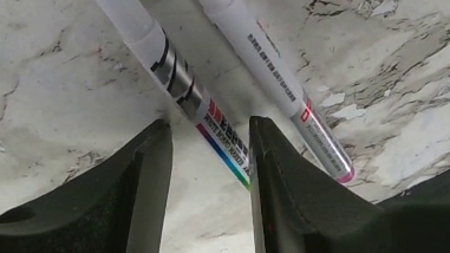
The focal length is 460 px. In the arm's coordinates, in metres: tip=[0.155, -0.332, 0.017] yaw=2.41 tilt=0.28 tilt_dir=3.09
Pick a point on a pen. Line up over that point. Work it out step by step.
Pen: at (141, 32)
Going straight down, the gripper lands at: (208, 126)
Offset right in the image ≈ -0.017 m
Offset up in the image ≈ 0.046 m
Image right, in the arm's axes = (cos(yaw), sin(yaw)) = (cos(2.41), sin(2.41)) = (-0.744, 0.668)
Image up, in the arm's axes = (-sin(yaw), cos(yaw)) = (-0.668, -0.744)
Move = offset right × image right + offset up × image up = -0.017 × (-0.744, 0.668) + 0.046 × (-0.668, -0.744) = (-0.018, -0.046) m
Goal = tip + move = (0.155, -0.332) + (-0.018, -0.046) = (0.137, -0.378) m
Length of the move = √((-0.018)² + (-0.046)²) = 0.049 m
Lined up to begin with (within 0.02 m)? 0.049 ≥ 0.02, so no
